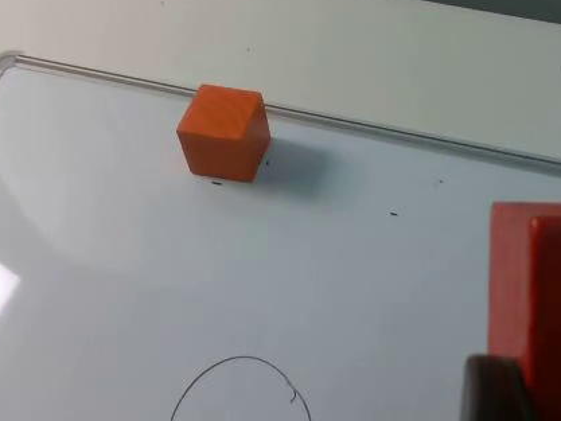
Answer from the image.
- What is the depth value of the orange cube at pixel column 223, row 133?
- About 58.6 centimeters.
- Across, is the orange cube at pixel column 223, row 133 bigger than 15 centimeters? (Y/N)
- N
